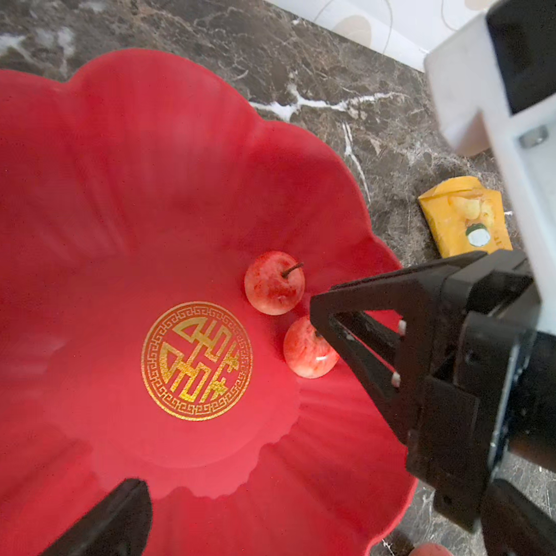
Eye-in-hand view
sideways + vertical offset from gripper axis to the red fruit bowl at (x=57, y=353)
Roughly is fine.
left by 4 inches; up by 0 inches
